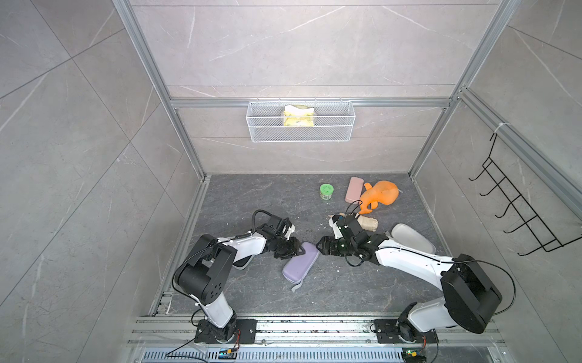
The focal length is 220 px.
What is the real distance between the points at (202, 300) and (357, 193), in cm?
84.9
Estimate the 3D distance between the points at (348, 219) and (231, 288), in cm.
52.8
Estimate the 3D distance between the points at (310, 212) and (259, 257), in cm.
32.4
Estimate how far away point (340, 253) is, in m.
0.766
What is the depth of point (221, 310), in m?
0.590
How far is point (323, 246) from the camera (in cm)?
78.0
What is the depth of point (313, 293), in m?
0.835
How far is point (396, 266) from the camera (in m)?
0.575
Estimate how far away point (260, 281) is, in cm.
86.6
